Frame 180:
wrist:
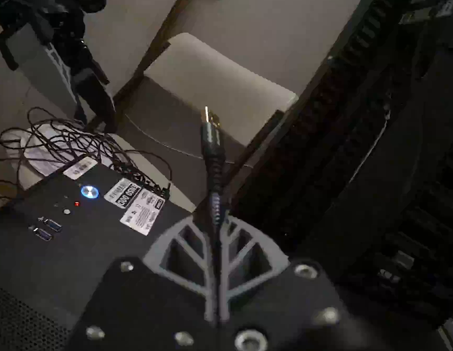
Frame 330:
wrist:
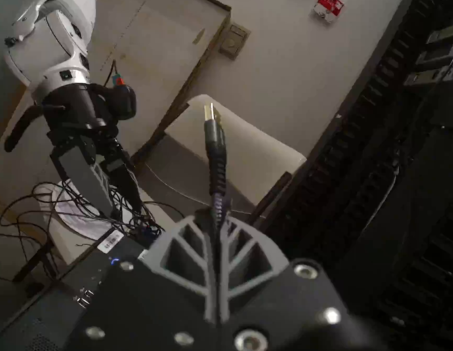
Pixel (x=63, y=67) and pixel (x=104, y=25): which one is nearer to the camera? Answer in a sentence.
Pixel (x=63, y=67) is nearer the lens.
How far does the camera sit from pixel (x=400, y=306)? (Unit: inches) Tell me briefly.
Approximately 15.3 inches.
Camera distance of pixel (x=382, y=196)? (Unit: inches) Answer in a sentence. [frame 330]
Pixel (x=382, y=196) sits about 39.5 inches away.
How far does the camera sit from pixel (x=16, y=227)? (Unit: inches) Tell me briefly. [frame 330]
About 38.7 inches.
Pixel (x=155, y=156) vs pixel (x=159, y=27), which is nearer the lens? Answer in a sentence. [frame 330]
Pixel (x=159, y=27) is closest.
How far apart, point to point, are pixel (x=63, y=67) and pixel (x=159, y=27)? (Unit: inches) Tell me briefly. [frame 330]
About 31.7 inches, straight-line.
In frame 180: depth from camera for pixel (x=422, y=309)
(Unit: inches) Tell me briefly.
Looks like 16.4 inches.
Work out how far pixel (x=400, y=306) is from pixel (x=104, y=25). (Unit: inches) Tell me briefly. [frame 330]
49.7 inches or so.
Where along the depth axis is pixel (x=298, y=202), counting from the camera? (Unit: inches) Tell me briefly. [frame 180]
About 42.7 inches from the camera.
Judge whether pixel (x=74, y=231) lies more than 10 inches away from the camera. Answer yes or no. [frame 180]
no
